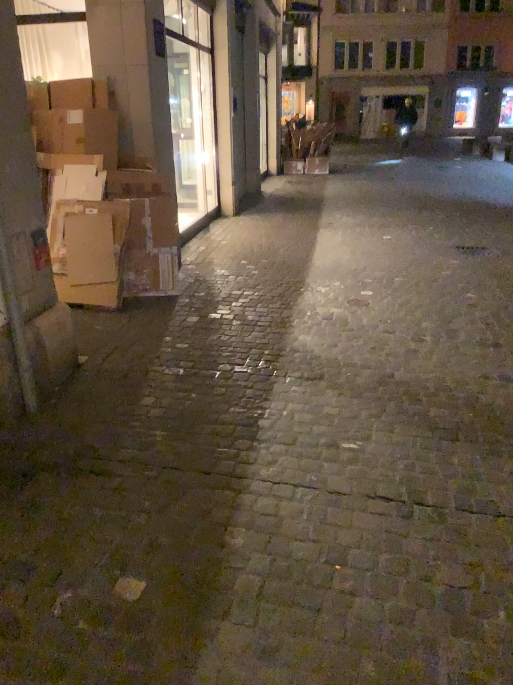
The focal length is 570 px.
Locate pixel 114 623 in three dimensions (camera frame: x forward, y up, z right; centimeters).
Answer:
(166, -84, -41)

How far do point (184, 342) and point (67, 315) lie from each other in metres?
0.79

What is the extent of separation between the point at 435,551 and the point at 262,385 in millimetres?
1413

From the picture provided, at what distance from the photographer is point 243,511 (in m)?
2.14

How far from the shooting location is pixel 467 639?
1611 millimetres

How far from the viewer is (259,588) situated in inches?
70.4

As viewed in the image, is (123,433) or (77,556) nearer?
(77,556)

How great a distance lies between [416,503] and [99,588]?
3.91 feet

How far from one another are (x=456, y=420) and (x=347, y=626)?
1421mm

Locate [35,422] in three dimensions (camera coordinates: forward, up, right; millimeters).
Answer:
(2746, -424, -1067)

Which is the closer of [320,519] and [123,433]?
[320,519]

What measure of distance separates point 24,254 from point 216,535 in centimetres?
171

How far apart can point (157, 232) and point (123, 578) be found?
3.45 metres

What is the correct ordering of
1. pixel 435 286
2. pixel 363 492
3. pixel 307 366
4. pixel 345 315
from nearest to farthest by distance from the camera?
pixel 363 492
pixel 307 366
pixel 345 315
pixel 435 286

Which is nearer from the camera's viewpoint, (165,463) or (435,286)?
(165,463)

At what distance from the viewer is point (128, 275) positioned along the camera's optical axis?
15.5ft

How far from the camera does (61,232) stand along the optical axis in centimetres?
446

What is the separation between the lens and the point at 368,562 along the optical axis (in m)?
1.89

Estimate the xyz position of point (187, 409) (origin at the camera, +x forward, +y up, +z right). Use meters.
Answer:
(2.89, -0.38, -0.35)

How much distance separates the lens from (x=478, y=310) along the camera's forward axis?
4.34 metres

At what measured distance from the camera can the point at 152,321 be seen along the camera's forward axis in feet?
13.6

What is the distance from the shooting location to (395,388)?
312 centimetres

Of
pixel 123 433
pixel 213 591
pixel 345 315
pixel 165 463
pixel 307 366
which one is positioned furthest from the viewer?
pixel 345 315
